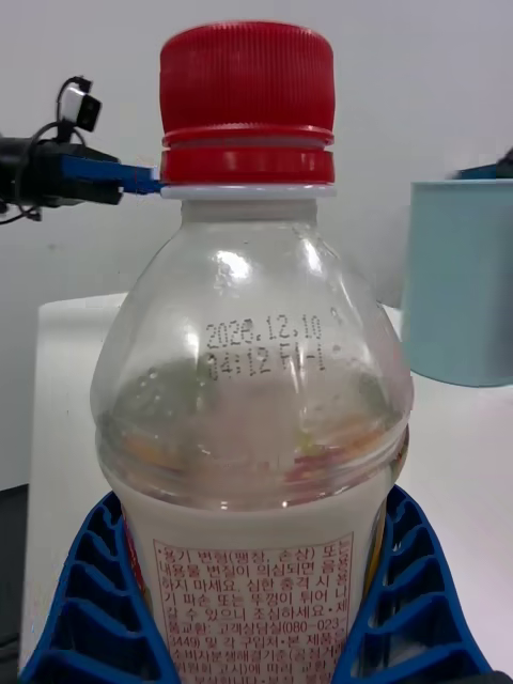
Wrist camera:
> What's the camera depth reading for point 45,219, in meters? Leave out the unit.
1.226
> I'd like the distance from the camera to point 75,251. In meters, please. Leave out the unit.
1.294
> Camera distance of point 55,268, in meters? Leave out the unit.
1.285
> what is distance of point 496,609 to the camera
In meters, please. Leave out the unit.
0.229
> Could you estimate how far point 87,328 is from the camera, in meters? Leave out the unit.
0.710
